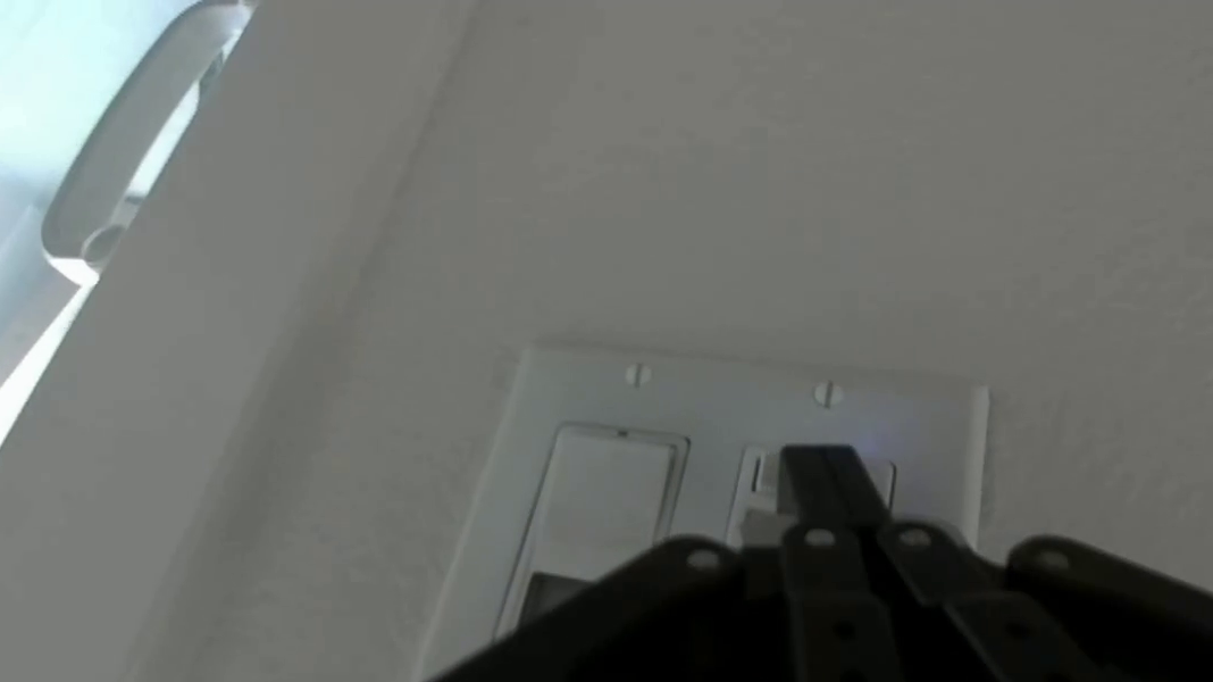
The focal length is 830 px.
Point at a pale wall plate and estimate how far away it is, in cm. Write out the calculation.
Position in the image: (714, 392)
Opposite edges: (468, 516), (978, 384)
Size in the image = √((978 − 468)² + (516 − 384)²) = 527 px
Physical size ≈ 12.2 cm
Depth = focal length × physical size / size in the image = 830 × 12.2 / 527 = 19.2 cm
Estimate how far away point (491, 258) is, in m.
0.238
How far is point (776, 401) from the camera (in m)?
0.195
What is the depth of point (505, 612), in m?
0.185
